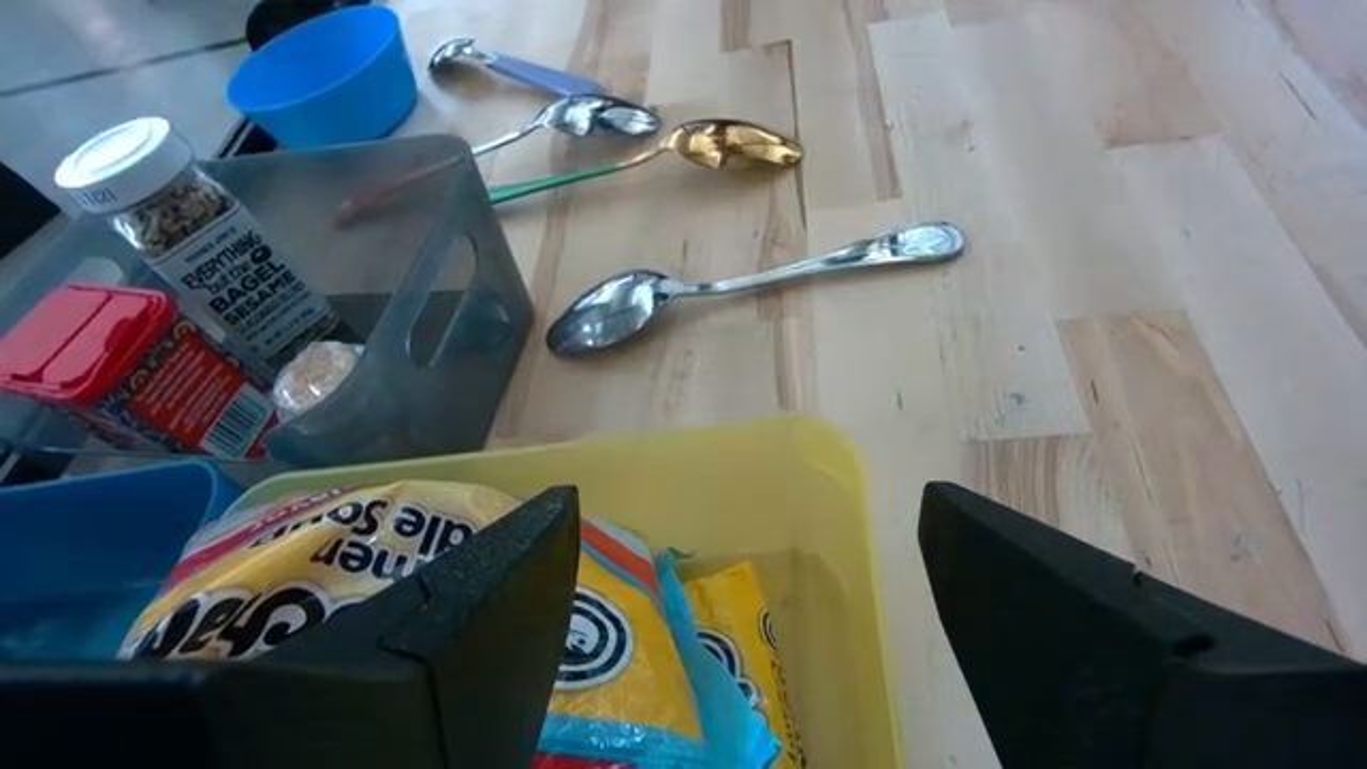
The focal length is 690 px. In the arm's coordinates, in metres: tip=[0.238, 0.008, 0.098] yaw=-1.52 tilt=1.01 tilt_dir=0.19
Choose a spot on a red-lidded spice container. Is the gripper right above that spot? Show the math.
Red-lidded spice container: pixel (107, 353)
Going straight down, the gripper lands at: (815, 685)
Gap right in the image ≈ -0.217 m
Gap up in the image ≈ 0.098 m
Image right, in the arm's axes = (cos(yaw), sin(yaw)) = (cos(-1.52), sin(-1.52)) = (0.051, -0.999)
Image up, in the arm's axes = (-sin(yaw), cos(yaw)) = (0.999, 0.051)
Move = gap right × image right + gap up × image up = -0.217 × (0.051, -0.999) + 0.098 × (0.999, 0.051) = (0.087, 0.222) m
Target = tip + move = (0.238, 0.008) + (0.087, 0.222) = (0.325, 0.230) m
Distance to move = √(0.087² + 0.222²) = 0.238 m
Lined up (within 0.02 m)? 0.238 ≥ 0.02, so no
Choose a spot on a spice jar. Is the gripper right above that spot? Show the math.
Spice jar: pixel (131, 174)
Going straight down, the gripper lands at: (815, 685)
Gap right in the image ≈ -0.209 m
Gap up in the image ≈ 0.153 m
Image right, in the arm's axes = (cos(yaw), sin(yaw)) = (cos(-1.52), sin(-1.52)) = (0.051, -0.999)
Image up, in the arm's axes = (-sin(yaw), cos(yaw)) = (0.999, 0.051)
Move = gap right × image right + gap up × image up = -0.209 × (0.051, -0.999) + 0.153 × (0.999, 0.051) = (0.142, 0.217) m
Target = tip + move = (0.238, 0.008) + (0.142, 0.217) = (0.380, 0.225) m
Distance to move = √(0.142² + 0.217²) = 0.259 m
Lined up (within 0.02 m)? 0.259 ≥ 0.02, so no
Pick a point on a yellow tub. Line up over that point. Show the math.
Yellow tub: pixel (742, 490)
Going straight down, the gripper lands at: (815, 685)
Gap right in the image ≈ -0.013 m
Gap up in the image ≈ 0.047 m
Image right, in the arm's axes = (cos(yaw), sin(yaw)) = (cos(-1.52), sin(-1.52)) = (0.051, -0.999)
Image up, in the arm's axes = (-sin(yaw), cos(yaw)) = (0.999, 0.051)
Move = gap right × image right + gap up × image up = -0.013 × (0.051, -0.999) + 0.047 × (0.999, 0.051) = (0.046, 0.015) m
Target = tip + move = (0.238, 0.008) + (0.046, 0.015) = (0.284, 0.023) m
Distance to move = √(0.046² + 0.015²) = 0.048 m
Lined up already (within 0.02 m)? 0.048 ≥ 0.02, so no
